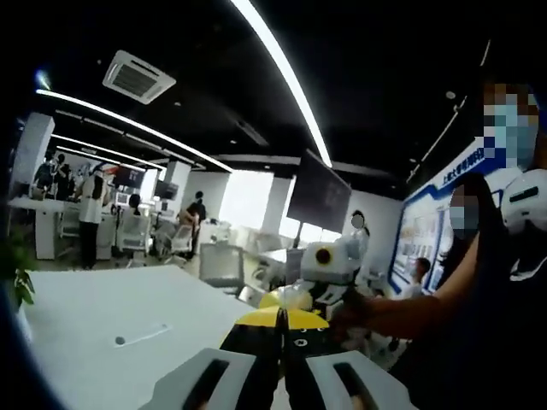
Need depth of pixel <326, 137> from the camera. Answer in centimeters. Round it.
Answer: Maybe 303 cm.
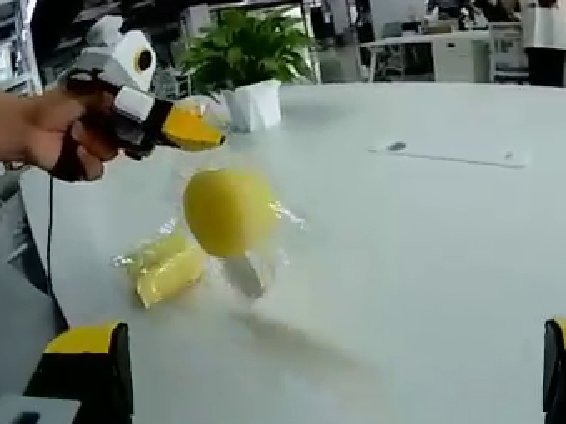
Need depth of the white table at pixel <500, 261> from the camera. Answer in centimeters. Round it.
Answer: Maybe 30 cm.
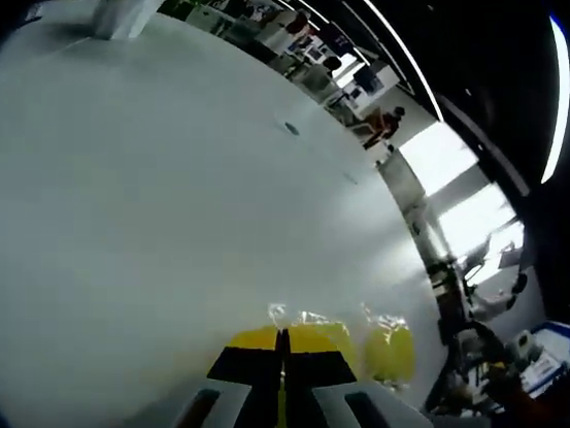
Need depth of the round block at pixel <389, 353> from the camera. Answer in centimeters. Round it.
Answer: Maybe 19 cm.
